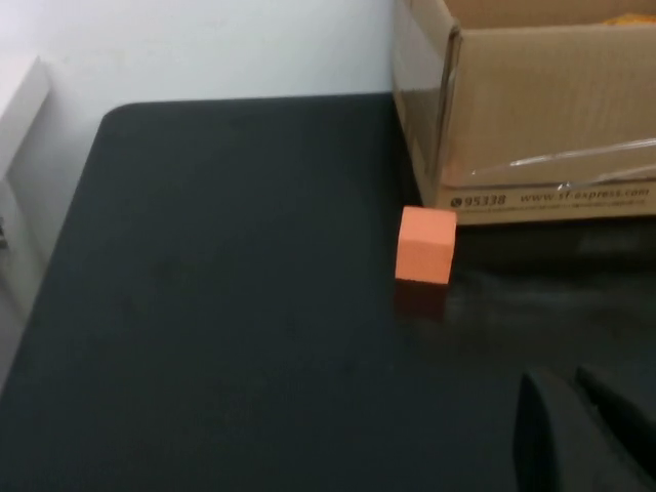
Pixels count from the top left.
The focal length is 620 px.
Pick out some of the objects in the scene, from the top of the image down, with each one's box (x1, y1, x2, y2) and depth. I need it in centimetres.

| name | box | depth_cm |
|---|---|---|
| brown cardboard box | [394, 0, 656, 224] | 39.7 |
| orange cube | [395, 207, 456, 320] | 41.2 |

